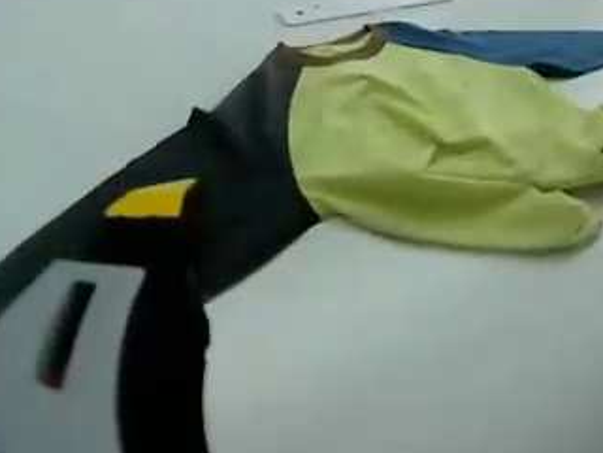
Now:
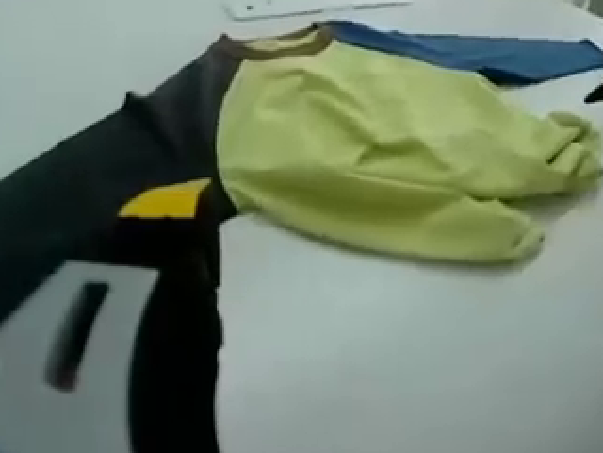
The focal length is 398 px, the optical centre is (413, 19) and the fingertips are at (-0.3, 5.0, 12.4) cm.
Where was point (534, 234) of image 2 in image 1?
[593, 220]
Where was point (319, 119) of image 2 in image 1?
[385, 123]
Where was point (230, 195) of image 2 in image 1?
[312, 203]
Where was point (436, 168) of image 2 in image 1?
[501, 164]
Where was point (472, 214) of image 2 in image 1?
[538, 205]
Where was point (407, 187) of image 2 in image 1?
[476, 184]
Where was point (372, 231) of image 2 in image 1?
[445, 228]
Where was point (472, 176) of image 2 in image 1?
[535, 169]
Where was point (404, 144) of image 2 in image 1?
[468, 142]
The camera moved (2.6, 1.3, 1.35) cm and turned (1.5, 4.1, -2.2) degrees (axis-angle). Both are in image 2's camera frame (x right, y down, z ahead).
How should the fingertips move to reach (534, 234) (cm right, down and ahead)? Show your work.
Match in image 1: (593, 220)
Lens distortion: too large to triangulate
Depth by eye ≈ 23.6 cm
Right of the camera ≈ 8.3 cm
Down from the camera ≈ 14.8 cm
Offset = (right, down, depth) − fingertips = (8.3, 14.8, 23.6) − (-0.3, 5.0, 12.4) = (8.6, 9.8, 11.2) cm
Is that point where the fingertips would close? no
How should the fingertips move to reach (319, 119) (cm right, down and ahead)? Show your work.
Match in image 1: (385, 123)
Lens distortion: too large to triangulate
Depth by eye ≈ 29.9 cm
Right of the camera ≈ -7.4 cm
Down from the camera ≈ 7.9 cm
Offset = (right, down, depth) − fingertips = (-7.4, 7.9, 29.9) − (-0.3, 5.0, 12.4) = (-7.1, 2.9, 17.5) cm
Is that point where the fingertips would close? no
